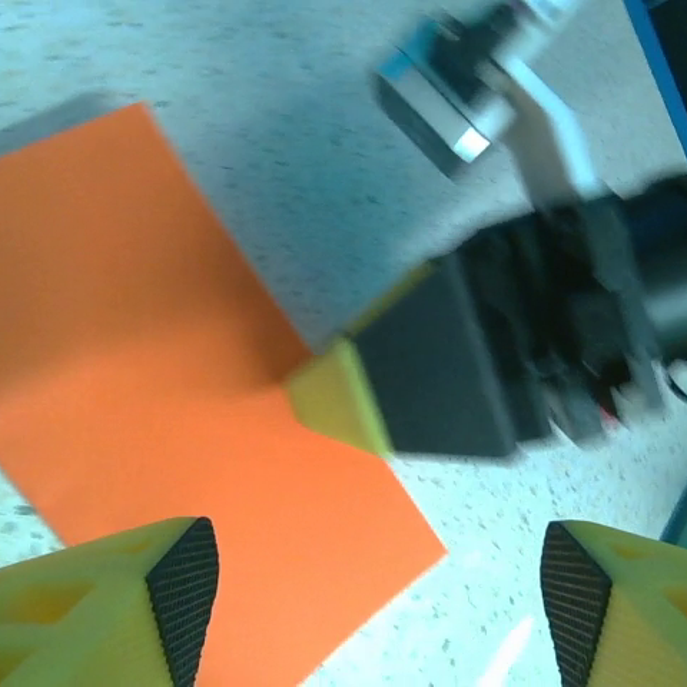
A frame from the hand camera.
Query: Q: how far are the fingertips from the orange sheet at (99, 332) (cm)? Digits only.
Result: 13.5
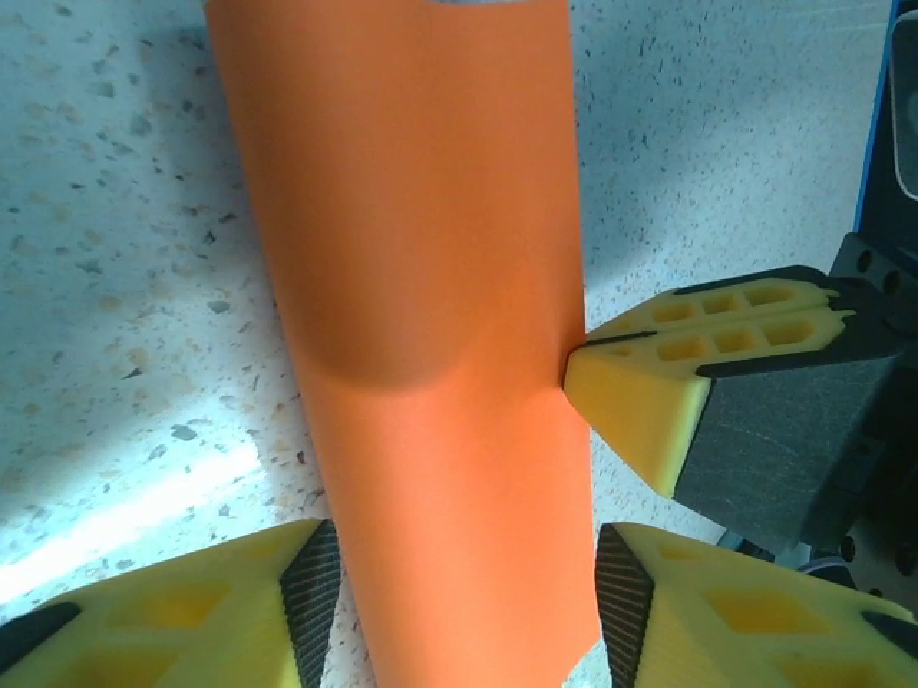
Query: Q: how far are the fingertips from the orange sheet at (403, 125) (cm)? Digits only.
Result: 7.3
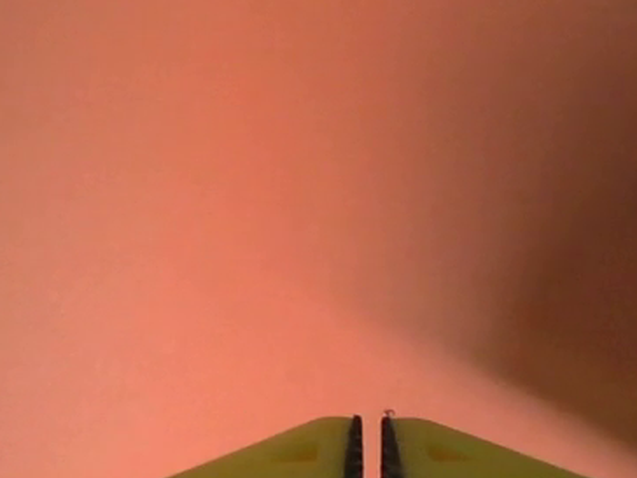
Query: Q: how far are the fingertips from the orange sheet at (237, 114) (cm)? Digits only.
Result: 6.3
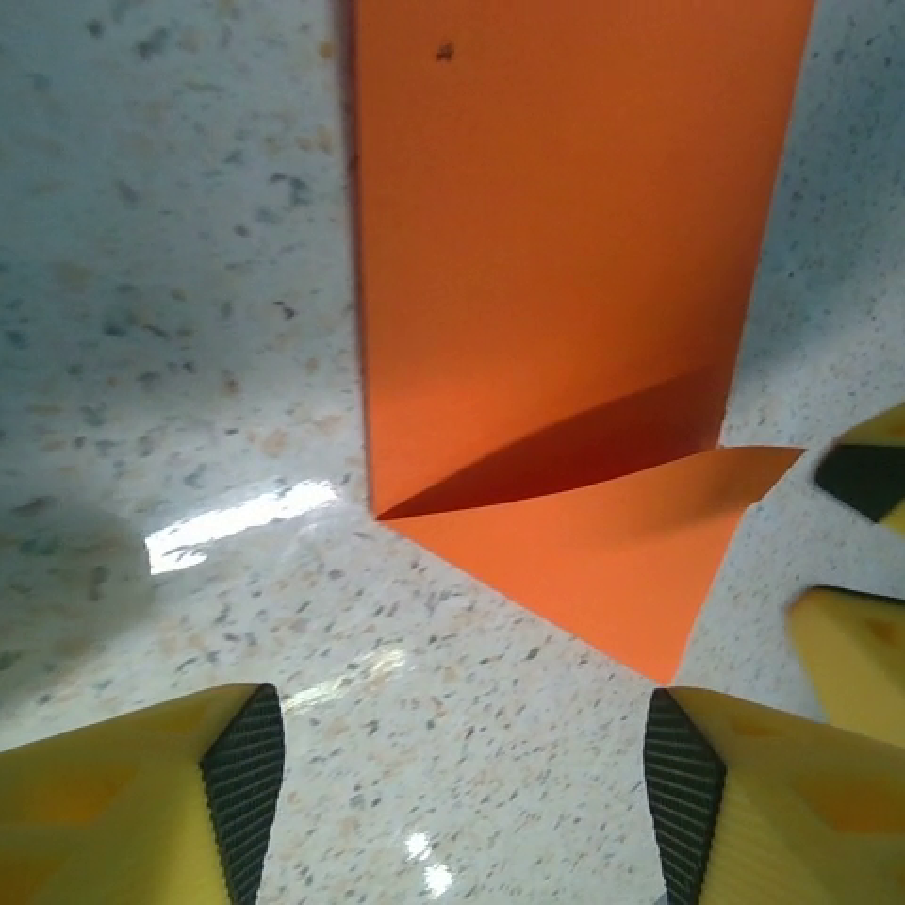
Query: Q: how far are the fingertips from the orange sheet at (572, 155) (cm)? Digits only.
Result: 9.1
